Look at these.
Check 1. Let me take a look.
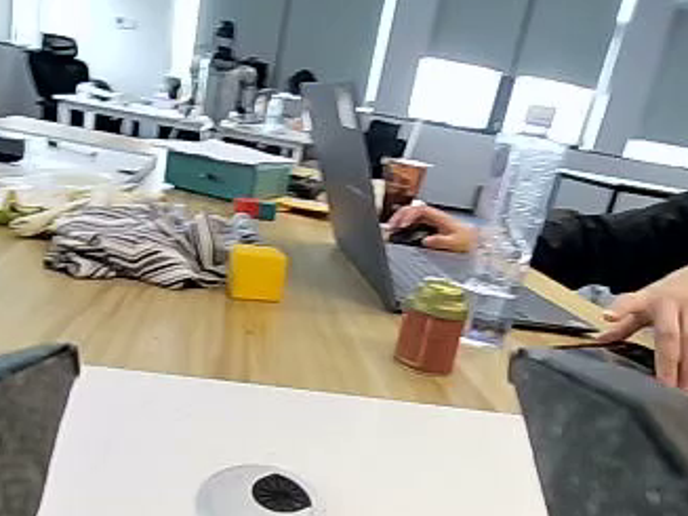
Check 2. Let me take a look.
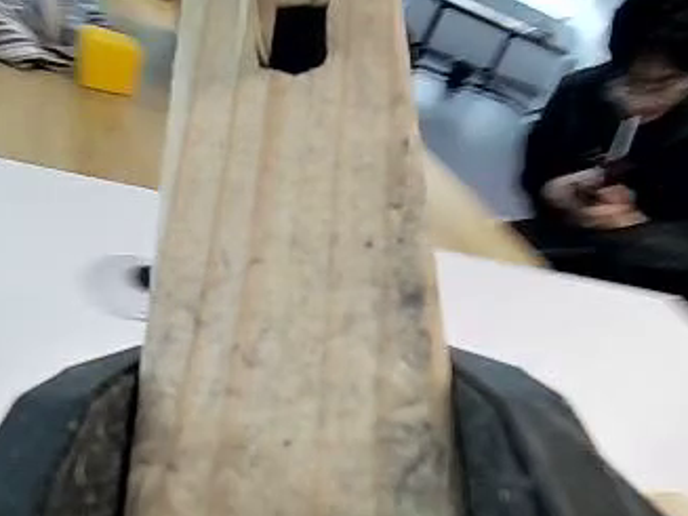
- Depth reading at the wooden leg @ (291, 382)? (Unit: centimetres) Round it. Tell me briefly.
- About 8cm from the camera.
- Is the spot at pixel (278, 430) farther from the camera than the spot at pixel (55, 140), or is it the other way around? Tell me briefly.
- The spot at pixel (55, 140), by depth.
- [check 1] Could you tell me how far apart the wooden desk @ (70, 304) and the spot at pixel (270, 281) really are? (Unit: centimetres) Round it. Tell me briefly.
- About 19cm.
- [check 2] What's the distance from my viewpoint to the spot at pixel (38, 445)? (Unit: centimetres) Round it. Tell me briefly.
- 6cm, roughly.
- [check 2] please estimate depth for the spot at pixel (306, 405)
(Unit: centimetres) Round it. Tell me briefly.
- It's 8cm away.
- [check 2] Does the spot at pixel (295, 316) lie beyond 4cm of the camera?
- Yes
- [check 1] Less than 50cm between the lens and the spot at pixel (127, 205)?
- No
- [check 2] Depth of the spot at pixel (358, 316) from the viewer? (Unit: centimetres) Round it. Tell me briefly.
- Roughly 9cm.
